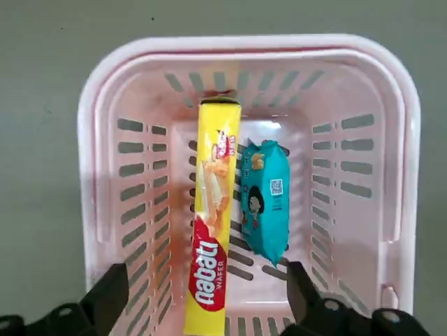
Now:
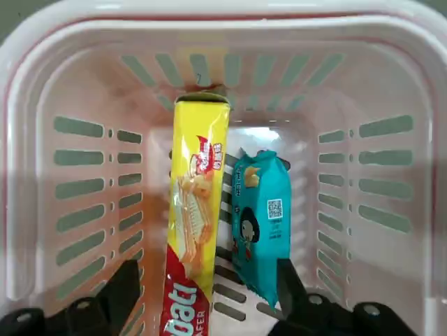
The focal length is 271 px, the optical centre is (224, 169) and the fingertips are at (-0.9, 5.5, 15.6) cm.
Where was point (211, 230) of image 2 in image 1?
[228, 201]
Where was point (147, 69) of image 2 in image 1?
[180, 82]
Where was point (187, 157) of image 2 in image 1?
[209, 146]
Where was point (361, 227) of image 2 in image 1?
[342, 199]
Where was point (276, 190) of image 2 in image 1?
[278, 171]
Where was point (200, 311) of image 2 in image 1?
[220, 261]
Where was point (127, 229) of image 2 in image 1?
[159, 204]
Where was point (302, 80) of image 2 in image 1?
[295, 86]
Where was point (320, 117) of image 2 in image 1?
[312, 113]
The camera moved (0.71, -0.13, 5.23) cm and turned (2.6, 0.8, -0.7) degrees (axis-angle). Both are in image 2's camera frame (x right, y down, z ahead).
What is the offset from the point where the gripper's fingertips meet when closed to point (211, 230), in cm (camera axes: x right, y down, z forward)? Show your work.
Same point in image 1: (228, 201)
Lens distortion: small
Without the rotation = (228, 201) rotated by (-2.6, -0.8, 0.7) degrees = (224, 214)
Parallax in y = 214 - 230 = -16 px
Pixels from centre = 214 - 169 = 45 px
Depth = (focal length · move down - pixels from centre · move ahead) / parallax = (271 · (-0.13) - 45 · 5.23) / (-16) = (-35.23 - 235.35) / (-16) = -270.58 / (-16) = 16.9 cm
Right of the camera = (x - centre x) · depth / focal length = (211 - 224) · 16.9 / 271 = -0.8 cm
Down from the camera = (y - centre y) · depth / focal length = (230 - 169) · 16.9 / 271 = 3.8 cm
From the fingertips = (right, down, depth) - fingertips = (-0.8, 3.8, 16.9) - (-0.9, 5.5, 15.6) = (0.1, -1.7, 1.3) cm
Between the fingers? no
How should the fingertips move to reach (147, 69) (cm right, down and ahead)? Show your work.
Same point in image 1: (180, 82)
Lens distortion: small
Without the rotation = (180, 82) rotated by (-2.6, -0.8, 0.7) degrees = (178, 95)
Parallax in x = 178 - 147 = 31 px
Pixels from centre = 178 - 224 = -46 px
Depth = (focal length · move right - pixels from centre · move ahead) / parallax = (271 · 0.71 - (-46) · 5.23) / 31 = (192.41 - (-240.58)) / 31 = 432.99 / 31 = 14.0 cm
Right of the camera = (x - centre x) · depth / focal length = (147 - 224) · 14.0 / 271 = -4.0 cm
Down from the camera = (y - centre y) · depth / focal length = (69 - 169) · 14.0 / 271 = -5.2 cm
From the fingertips = (right, down, depth) - fingertips = (-4.0, -5.2, 14.0) - (-0.9, 5.5, 15.6) = (-3.1, -10.7, -1.6) cm
Between the fingers? no
